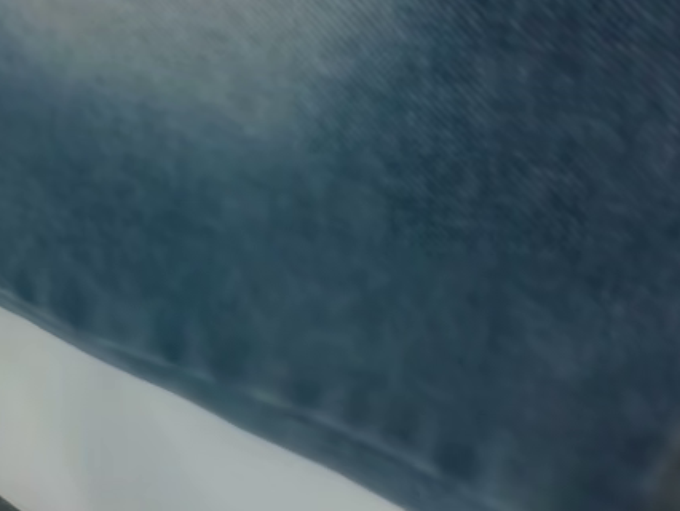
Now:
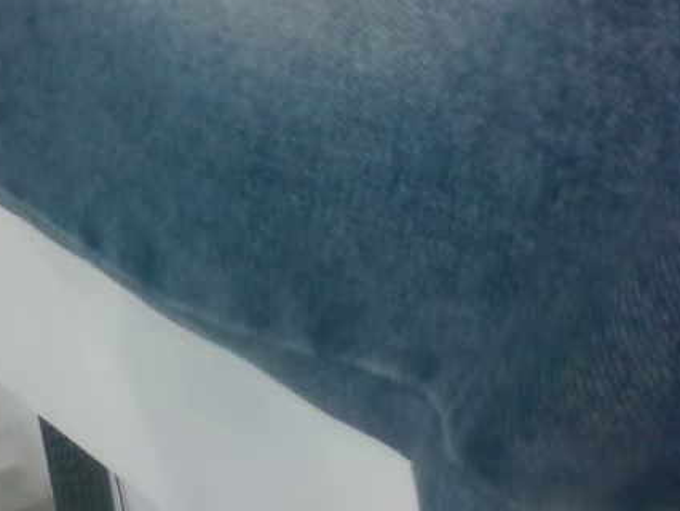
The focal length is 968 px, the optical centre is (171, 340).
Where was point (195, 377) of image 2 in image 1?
[119, 425]
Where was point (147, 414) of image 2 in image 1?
[76, 463]
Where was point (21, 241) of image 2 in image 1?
out of view
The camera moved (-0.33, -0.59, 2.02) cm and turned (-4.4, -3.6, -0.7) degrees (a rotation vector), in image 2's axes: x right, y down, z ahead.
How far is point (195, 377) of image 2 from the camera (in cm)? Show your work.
In image 1: (119, 425)
Lens distortion: small
Without the rotation = (119, 425) rotated by (4.4, 3.6, 0.7) degrees = (179, 350)
Disparity in y = 350 - 377 = -27 px
Pixels from centre = 350 - 340 = 10 px
Depth = (focal length · move down - pixels from centre · move ahead) / disparity = (968 · (-0.59) - 10 · 2.02) / (-27) = (-571.12 - 20.2) / (-27) = -591.32 / (-27) = 21.9 cm
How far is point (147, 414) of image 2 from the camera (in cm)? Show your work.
In image 1: (76, 463)
Lens distortion: small
Without the rotation = (76, 463) rotated by (4.4, 3.6, 0.7) degrees = (137, 387)
Disparity in y = 387 - 414 = -27 px
Pixels from centre = 387 - 340 = 47 px
Depth = (focal length · move down - pixels from centre · move ahead) / disparity = (968 · (-0.59) - 47 · 2.02) / (-27) = (-571.12 - 94.94) / (-27) = -666.06 / (-27) = 24.7 cm
